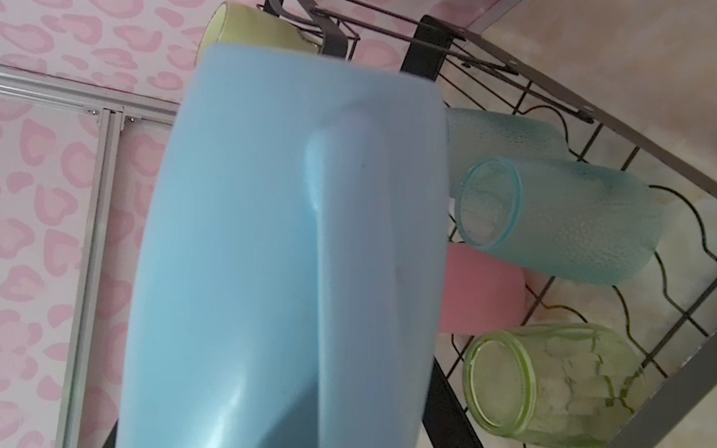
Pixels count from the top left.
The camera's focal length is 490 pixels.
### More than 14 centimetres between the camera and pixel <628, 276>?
Yes

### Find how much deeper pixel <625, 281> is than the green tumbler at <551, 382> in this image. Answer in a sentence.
Pixel <625, 281> sits 5.0 centimetres further back.

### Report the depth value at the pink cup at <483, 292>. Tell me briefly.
Maybe 40.9 centimetres.

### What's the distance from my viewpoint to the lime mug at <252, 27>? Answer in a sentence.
Its depth is about 36.1 centimetres.

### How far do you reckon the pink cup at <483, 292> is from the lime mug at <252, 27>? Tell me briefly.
Around 27.0 centimetres, point to point.

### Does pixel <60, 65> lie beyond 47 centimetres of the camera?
Yes

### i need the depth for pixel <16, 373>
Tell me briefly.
66.8 centimetres.

